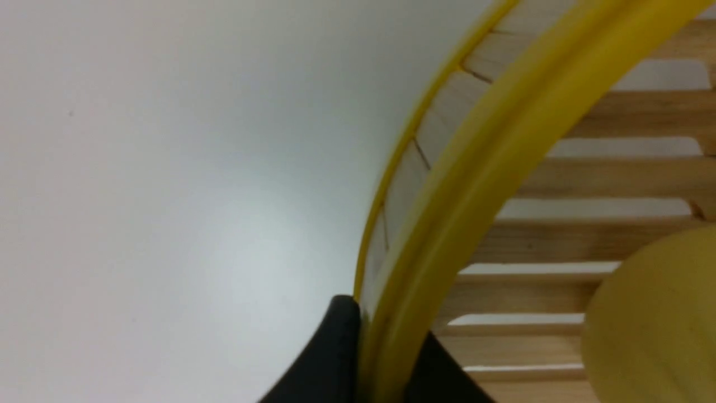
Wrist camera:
**Question:** From this vantage point, how far off is point (304, 201)?
**Answer:** 25.9 cm.

**Question:** distance camera point (207, 245)
**Answer:** 25.9 cm.

**Question:** What depth would a depth sensor at the camera report for point (166, 120)?
**Answer:** 24.9 cm.

